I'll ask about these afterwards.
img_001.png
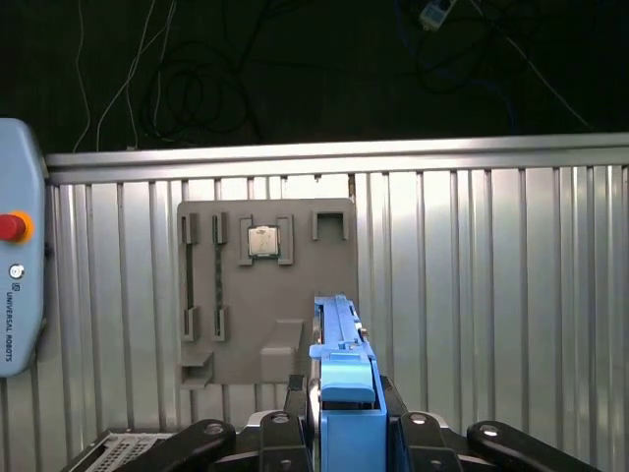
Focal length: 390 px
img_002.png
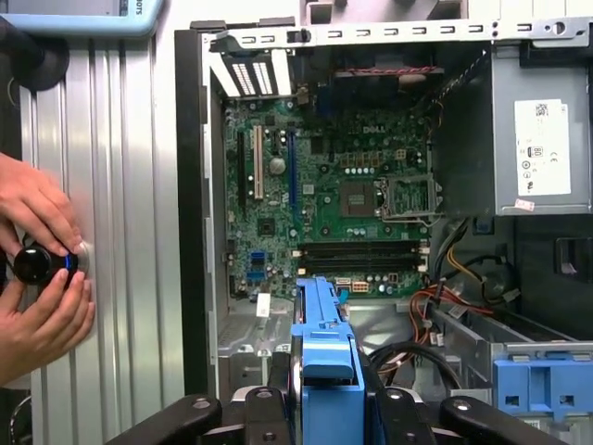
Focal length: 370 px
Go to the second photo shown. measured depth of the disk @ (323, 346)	0.13 metres
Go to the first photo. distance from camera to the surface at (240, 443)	0.10 metres
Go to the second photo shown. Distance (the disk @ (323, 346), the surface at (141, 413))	0.45 metres
